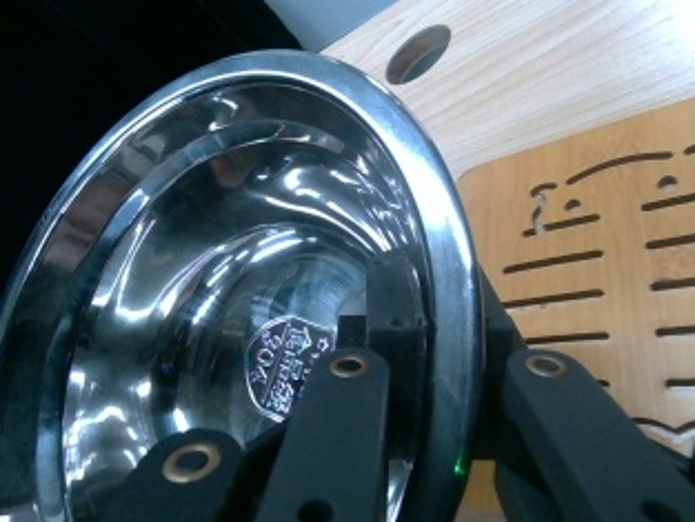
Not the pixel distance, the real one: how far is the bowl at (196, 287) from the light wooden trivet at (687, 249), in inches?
6.8 inches.
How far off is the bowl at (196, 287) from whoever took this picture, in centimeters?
19.4 centimeters.
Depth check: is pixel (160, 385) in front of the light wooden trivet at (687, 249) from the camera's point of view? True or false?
False.
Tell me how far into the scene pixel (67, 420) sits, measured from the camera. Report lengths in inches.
7.0 inches.
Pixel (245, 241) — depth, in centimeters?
18.9 centimeters.
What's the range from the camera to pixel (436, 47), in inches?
11.8 inches.
